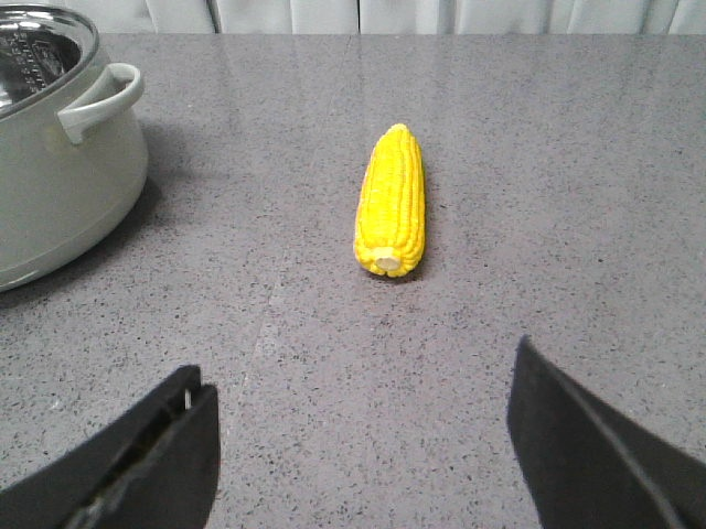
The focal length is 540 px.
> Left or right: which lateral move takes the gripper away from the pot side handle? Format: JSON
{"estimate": "right"}
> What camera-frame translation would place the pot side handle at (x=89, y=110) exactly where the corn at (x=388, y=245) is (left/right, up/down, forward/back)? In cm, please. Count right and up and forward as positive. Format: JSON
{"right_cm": 19.7, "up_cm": -8.8, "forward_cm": 1.9}
